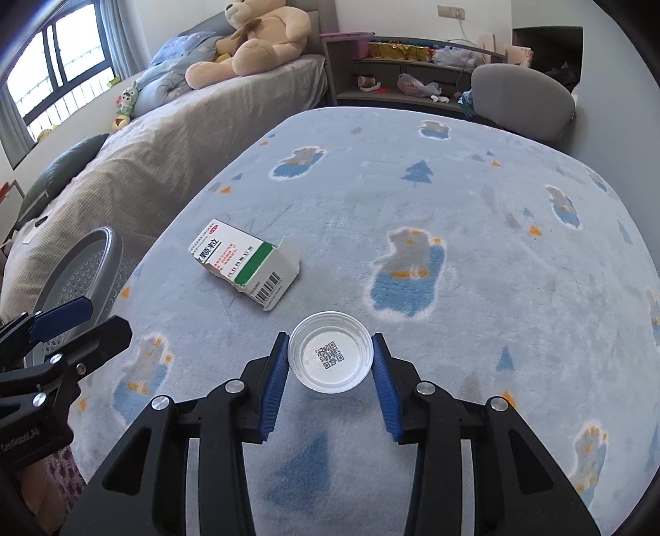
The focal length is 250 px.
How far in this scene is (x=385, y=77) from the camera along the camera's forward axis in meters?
1.050

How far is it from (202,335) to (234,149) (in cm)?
82.9

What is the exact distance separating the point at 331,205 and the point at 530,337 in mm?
204

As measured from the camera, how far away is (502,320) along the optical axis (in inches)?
5.70

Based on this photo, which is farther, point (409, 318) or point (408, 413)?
point (409, 318)

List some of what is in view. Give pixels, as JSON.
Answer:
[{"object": "round clear plastic lid", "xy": [330, 358]}]

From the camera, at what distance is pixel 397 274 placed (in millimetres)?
179

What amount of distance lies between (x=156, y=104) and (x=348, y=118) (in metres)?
1.510

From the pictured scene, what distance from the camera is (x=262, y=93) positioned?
80.0 cm

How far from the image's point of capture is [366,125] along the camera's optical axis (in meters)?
0.354

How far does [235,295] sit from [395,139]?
0.965 ft

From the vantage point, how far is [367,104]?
105.6cm

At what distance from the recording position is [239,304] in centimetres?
18.0

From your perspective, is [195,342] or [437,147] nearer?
[195,342]

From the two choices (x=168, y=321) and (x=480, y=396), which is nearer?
(x=480, y=396)

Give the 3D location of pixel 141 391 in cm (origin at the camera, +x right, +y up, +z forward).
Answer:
(-14.7, -9.0, 14.1)

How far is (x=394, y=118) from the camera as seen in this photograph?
36.8cm

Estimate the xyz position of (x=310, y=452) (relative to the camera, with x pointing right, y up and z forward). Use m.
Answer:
(-0.011, -0.097, 0.115)
